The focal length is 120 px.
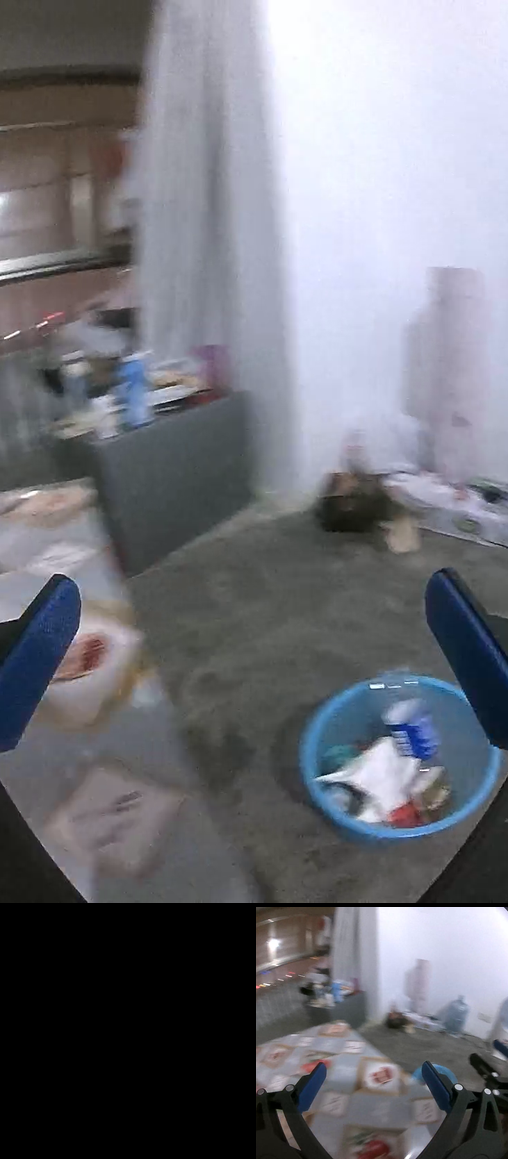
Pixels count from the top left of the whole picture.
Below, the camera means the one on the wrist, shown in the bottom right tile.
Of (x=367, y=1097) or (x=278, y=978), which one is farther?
(x=278, y=978)

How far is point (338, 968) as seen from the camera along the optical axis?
1.18 metres

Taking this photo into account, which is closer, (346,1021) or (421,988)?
(346,1021)

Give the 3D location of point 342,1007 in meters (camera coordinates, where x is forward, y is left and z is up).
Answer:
(1.032, 0.358, 0.228)

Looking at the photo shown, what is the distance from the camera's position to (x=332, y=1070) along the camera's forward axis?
31.7 centimetres

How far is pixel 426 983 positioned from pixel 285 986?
232.4 centimetres

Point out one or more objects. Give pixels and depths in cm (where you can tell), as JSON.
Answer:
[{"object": "patterned cloth", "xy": [343, 1078], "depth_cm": 29.8}, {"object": "basket", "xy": [447, 1075]}]

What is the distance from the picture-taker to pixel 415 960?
1.36m

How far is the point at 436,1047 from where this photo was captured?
1.12 metres

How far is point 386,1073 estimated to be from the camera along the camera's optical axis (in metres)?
0.32

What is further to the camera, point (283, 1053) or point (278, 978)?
point (278, 978)

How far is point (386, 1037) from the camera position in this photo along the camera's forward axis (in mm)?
1270

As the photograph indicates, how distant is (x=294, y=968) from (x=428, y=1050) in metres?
2.50

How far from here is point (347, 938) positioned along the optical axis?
1.02 metres

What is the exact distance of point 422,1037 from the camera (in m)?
1.26

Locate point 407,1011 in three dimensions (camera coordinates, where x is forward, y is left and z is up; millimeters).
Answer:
(1536, -344, 284)

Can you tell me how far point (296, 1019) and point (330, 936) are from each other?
4.896 ft
